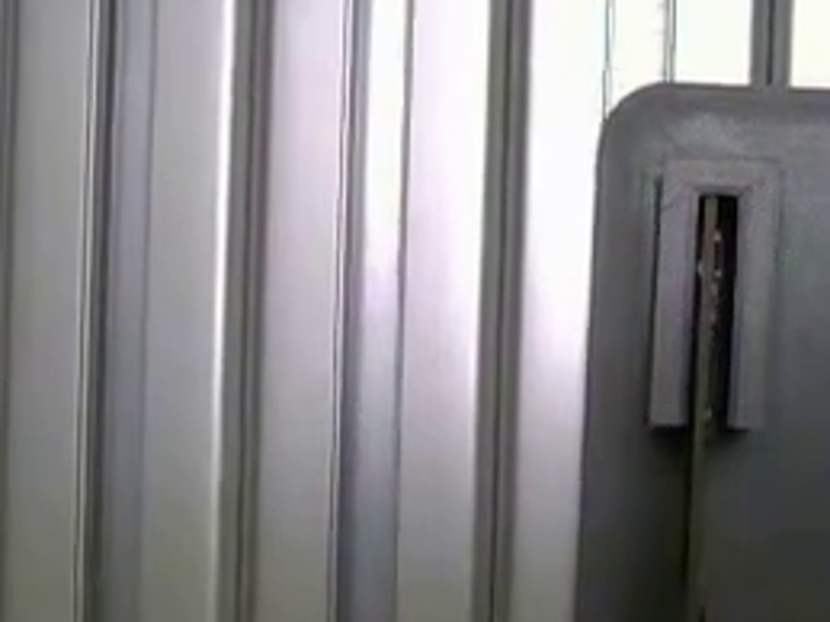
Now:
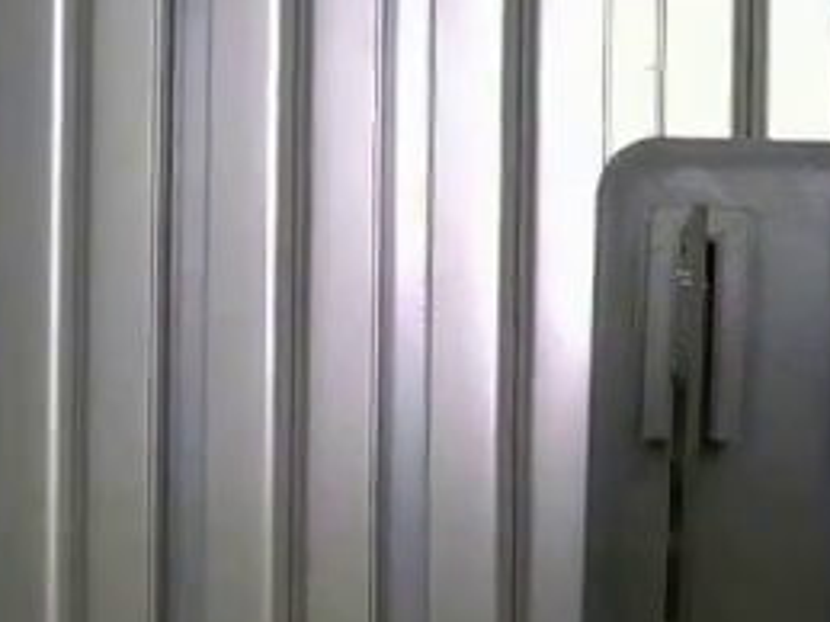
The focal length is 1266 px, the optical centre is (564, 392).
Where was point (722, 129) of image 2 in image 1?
[740, 77]
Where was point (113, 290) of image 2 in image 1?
[42, 244]
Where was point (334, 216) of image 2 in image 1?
[297, 164]
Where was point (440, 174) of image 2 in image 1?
[419, 119]
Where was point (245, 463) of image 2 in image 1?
[189, 444]
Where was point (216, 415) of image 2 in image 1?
[157, 389]
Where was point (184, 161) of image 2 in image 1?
[126, 99]
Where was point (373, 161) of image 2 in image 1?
[342, 103]
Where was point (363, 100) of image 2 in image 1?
[332, 33]
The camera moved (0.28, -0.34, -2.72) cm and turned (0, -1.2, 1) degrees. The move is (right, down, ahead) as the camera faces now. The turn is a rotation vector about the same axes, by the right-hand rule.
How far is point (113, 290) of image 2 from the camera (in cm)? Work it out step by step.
Match in image 1: (42, 244)
Lens distortion: small
With the camera's turn undone = (42, 244) rotated by (0, 1.2, -1) degrees = (70, 254)
Disparity in x = 70 - 113 = -43 px
Pixels from centre = 70 - 564 = -494 px
Depth = (focal length * move right - pixels from centre * move ahead) / disparity = (1266 * 0.28 - (-494) * (-2.72)) / (-43) = (354.48 - 1343.68) / (-43) = -989.2 / (-43) = 23.0 cm
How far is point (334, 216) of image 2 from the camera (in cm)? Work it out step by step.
Match in image 1: (297, 164)
Lens distortion: small
With the camera's turn undone = (297, 164) rotated by (0, 1.2, -1) degrees = (321, 169)
Disparity in y = 169 - 216 = -47 px
Pixels from centre = 169 - 392 = -223 px
Depth = (focal length * move down - pixels from centre * move ahead) / disparity = (1266 * (-0.34) - (-223) * (-2.72)) / (-47) = (-430.44 - 606.56) / (-47) = -1037 / (-47) = 22.1 cm
